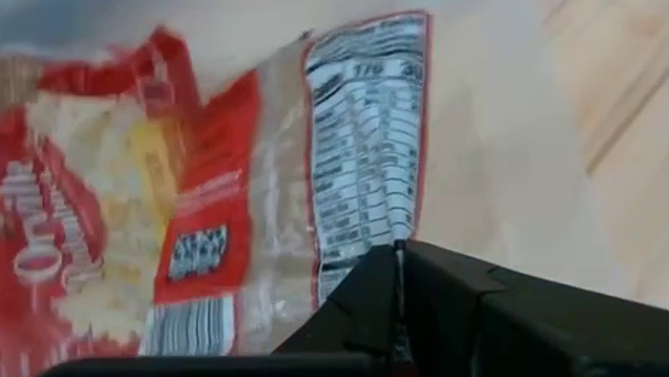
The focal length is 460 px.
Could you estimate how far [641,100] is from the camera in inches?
10.47

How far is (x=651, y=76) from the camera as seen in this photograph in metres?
0.271

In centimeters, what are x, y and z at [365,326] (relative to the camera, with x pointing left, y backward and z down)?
(-0.4, -6.5, 1.9)

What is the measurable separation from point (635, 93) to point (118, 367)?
0.311 meters

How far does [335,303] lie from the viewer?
7.3 centimetres

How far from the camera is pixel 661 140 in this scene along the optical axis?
0.260 metres

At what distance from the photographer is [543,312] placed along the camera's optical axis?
0.061 metres

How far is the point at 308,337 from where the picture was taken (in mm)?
63

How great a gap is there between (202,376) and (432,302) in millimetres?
43

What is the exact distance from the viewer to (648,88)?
0.880 feet

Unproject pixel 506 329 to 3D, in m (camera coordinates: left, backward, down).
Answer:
(-0.024, -0.063, 0.019)

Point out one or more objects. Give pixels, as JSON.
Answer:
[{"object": "red popcorn bag", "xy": [185, 195]}, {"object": "nutrition label", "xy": [392, 234]}]

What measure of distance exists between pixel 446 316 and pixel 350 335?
1.4cm

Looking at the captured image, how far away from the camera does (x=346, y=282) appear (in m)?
0.081
